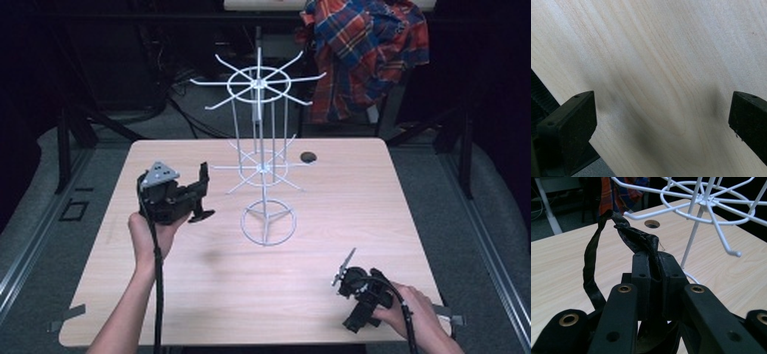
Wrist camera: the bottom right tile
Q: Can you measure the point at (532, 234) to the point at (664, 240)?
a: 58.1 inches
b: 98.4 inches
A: a
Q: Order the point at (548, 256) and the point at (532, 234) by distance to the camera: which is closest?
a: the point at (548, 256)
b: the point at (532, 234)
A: a
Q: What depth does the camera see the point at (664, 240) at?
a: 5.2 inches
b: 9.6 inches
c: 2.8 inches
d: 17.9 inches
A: d
